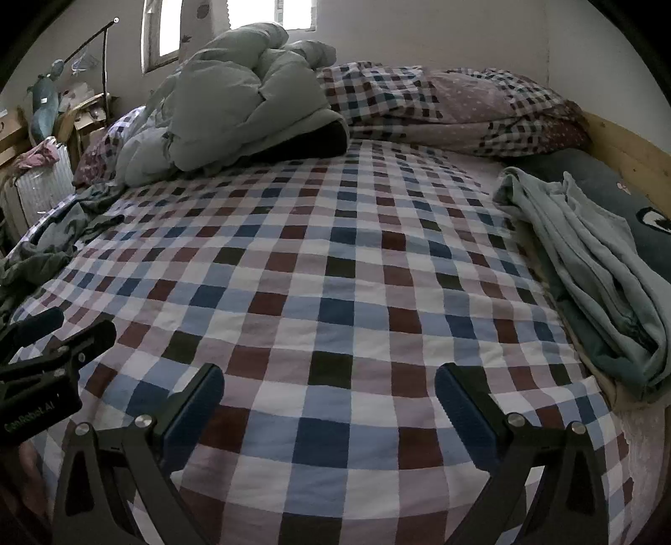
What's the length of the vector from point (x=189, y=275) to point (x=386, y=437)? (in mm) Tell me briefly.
Straight-line distance, point (x=189, y=275) to point (x=386, y=437): 194 millimeters.
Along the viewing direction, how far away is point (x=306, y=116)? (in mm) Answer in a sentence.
From the lens, point (x=306, y=116) is about 383 millimeters away.
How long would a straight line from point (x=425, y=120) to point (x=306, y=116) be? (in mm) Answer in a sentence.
From point (x=425, y=120) to point (x=306, y=116) it is 343 millimeters.
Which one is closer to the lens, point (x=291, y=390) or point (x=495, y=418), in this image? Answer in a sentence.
Of point (x=291, y=390) and point (x=495, y=418), the lower depth value goes to point (x=495, y=418).
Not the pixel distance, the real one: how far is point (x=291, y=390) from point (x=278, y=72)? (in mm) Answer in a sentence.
The distance of point (x=291, y=390) from point (x=278, y=72) is about 468 millimeters.
